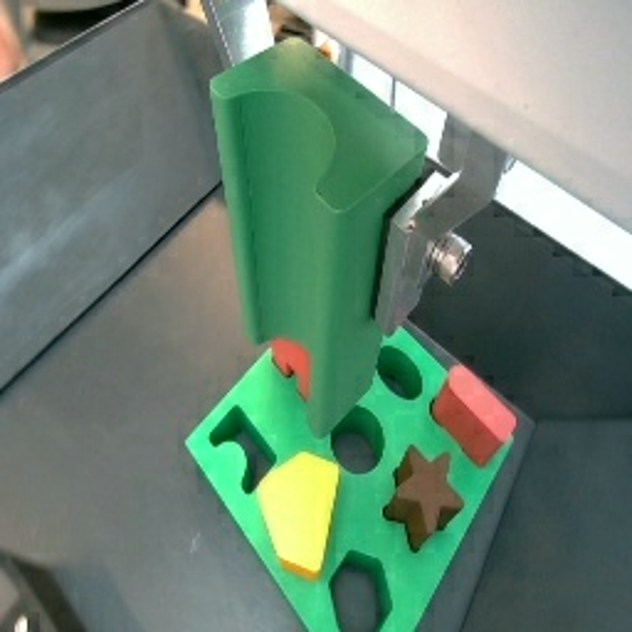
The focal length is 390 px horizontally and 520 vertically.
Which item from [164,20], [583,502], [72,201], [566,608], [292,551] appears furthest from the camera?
[164,20]

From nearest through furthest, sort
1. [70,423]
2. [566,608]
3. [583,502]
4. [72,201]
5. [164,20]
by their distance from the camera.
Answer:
[566,608] → [583,502] → [70,423] → [72,201] → [164,20]

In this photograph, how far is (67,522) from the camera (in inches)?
15.12

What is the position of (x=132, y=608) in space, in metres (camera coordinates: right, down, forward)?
(-0.164, 0.203, 0.353)

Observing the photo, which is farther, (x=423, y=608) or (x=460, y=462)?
(x=460, y=462)

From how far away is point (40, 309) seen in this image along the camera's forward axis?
18.06 inches

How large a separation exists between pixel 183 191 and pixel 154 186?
41 millimetres

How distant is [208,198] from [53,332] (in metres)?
0.247

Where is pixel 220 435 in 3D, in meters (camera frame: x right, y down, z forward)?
(-0.090, 0.092, 0.394)

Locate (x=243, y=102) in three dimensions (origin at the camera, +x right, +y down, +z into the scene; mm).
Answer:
(-21, -51, 122)

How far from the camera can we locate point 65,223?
1.557 feet

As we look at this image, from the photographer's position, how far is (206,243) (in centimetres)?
54.4

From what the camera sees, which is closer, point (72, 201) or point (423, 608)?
point (423, 608)

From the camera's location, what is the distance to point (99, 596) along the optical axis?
357mm

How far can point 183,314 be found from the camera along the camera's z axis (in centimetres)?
49.1

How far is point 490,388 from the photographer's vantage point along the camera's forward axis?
0.455 meters

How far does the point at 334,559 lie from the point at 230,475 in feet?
0.356

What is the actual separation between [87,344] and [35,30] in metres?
0.549

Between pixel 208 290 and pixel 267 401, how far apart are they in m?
0.175

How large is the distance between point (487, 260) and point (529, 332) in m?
0.071

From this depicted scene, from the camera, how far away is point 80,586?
1.182 ft

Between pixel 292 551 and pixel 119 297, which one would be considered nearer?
pixel 292 551

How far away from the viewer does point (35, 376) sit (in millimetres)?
451
